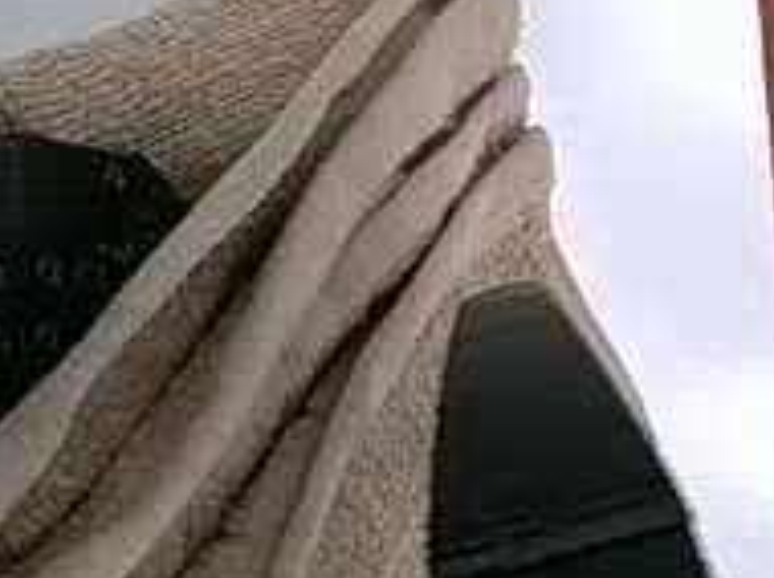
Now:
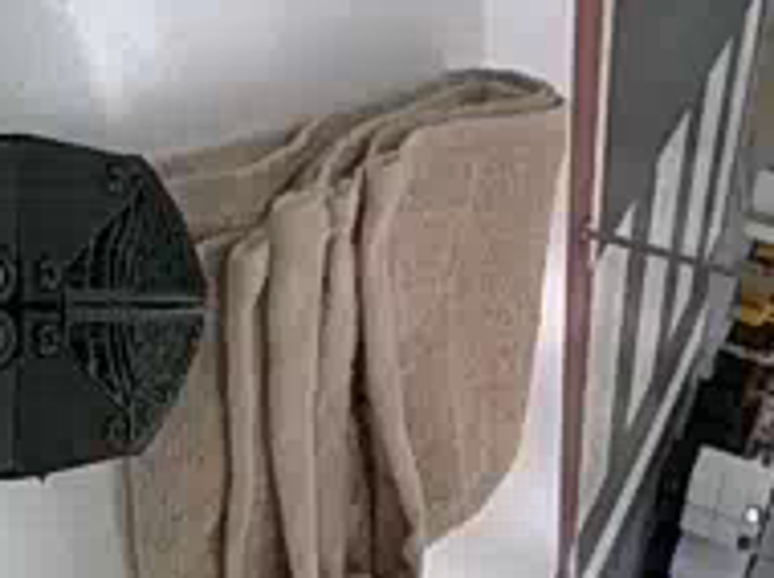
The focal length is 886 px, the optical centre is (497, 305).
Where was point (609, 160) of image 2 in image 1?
out of view
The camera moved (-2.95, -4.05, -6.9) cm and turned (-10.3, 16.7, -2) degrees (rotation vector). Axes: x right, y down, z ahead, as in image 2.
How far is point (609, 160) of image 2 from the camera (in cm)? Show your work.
Same point in image 1: out of view, so can't triangulate
Depth ~ 378.1 cm
